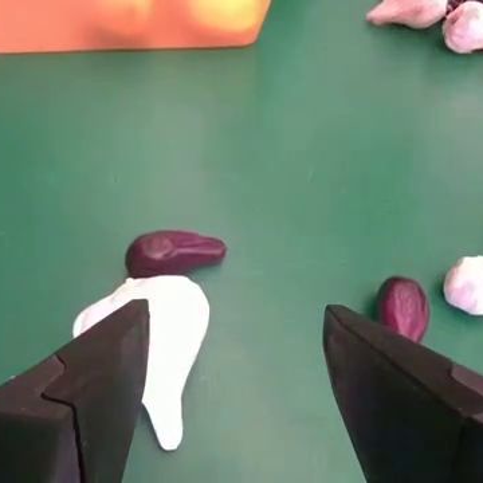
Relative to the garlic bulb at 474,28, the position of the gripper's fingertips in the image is lower.
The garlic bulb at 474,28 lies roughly 412 mm from the fingertips.
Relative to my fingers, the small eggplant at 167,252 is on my left.
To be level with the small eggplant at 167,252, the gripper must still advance 122 mm.
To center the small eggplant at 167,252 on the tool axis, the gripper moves 28 mm to the left and 31 mm down.
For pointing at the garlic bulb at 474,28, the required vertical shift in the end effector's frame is up.
